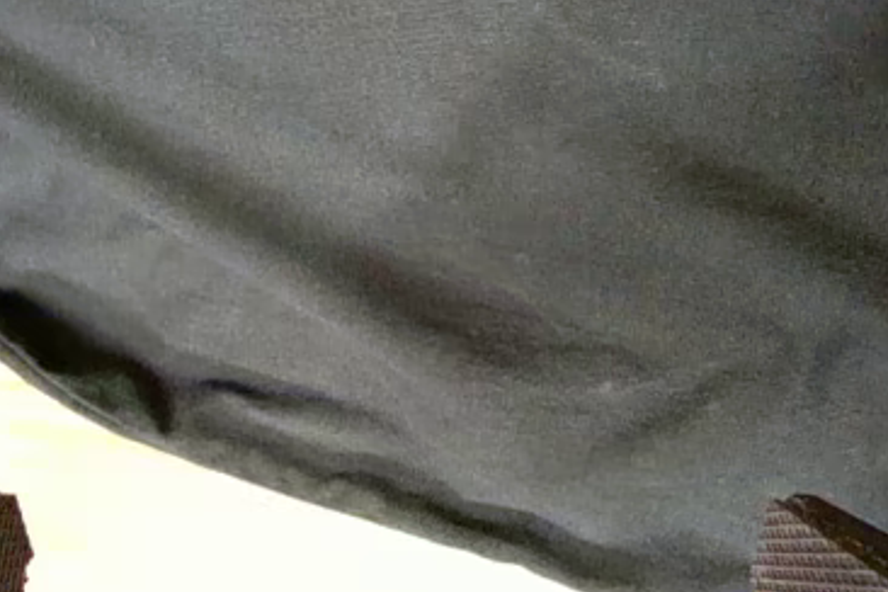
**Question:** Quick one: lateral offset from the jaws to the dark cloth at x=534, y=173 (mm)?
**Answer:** Right 29 mm

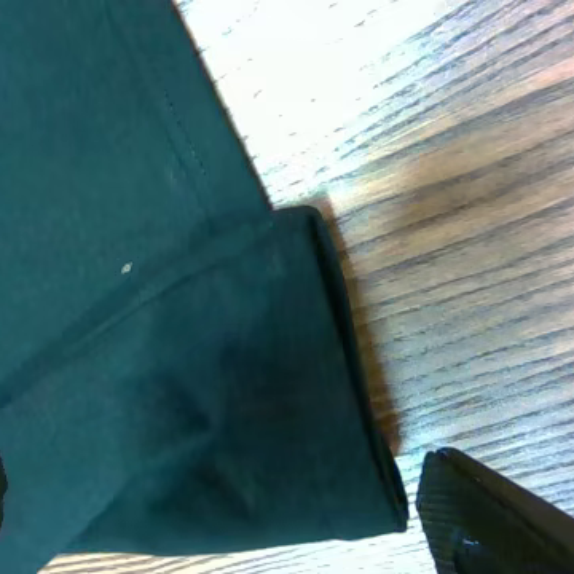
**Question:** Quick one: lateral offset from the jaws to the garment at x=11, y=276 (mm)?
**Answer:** Left 70 mm

